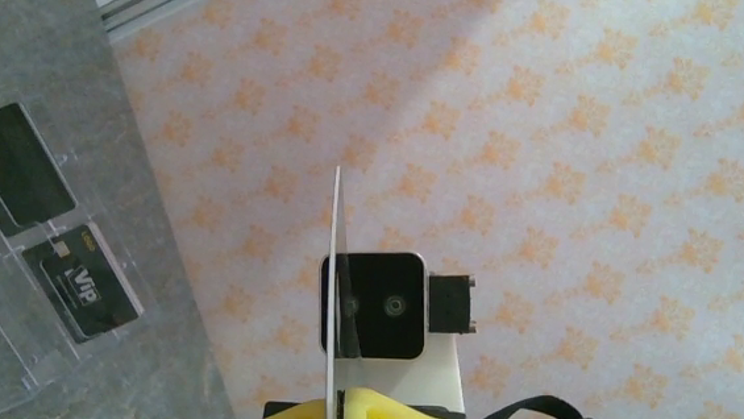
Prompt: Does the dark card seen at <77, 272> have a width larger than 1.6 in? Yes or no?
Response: yes

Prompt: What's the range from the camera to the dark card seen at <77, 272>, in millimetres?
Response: The camera is separated from the dark card seen at <77, 272> by 403 mm.

